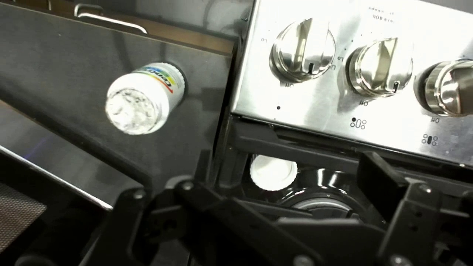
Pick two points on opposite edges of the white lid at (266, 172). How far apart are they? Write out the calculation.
True size ~ 4.9 cm
Opposite edges: (250, 169), (295, 178)
Size in pixels = sqrt((295 - 250)**2 + (178 - 169)**2) = 46 px
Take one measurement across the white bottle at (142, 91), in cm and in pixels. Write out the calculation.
True size ~ 5.3 cm
Opposite edges: (133, 71), (159, 128)
Size in pixels = sqrt((159 - 133)**2 + (128 - 71)**2) = 63 px
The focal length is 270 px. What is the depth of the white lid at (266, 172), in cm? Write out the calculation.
Depth = focal length * true size / size in pixels = 270 * 4.9 / 46 = 28.8 cm
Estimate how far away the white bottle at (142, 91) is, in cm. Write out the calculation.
Depth = focal length * true size / size in pixels = 270 * 5.3 / 63 = 22.7 cm
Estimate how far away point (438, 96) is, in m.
0.238
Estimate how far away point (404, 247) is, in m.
0.074
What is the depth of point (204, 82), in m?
0.313
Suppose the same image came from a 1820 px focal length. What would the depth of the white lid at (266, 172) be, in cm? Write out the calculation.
Depth = focal length * true size / size in pixels = 1820 * 4.9 / 46 = 193.9 cm
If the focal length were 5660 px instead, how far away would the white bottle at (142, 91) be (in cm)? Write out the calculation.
Depth = focal length * true size / size in pixels = 5660 * 5.3 / 63 = 476.2 cm
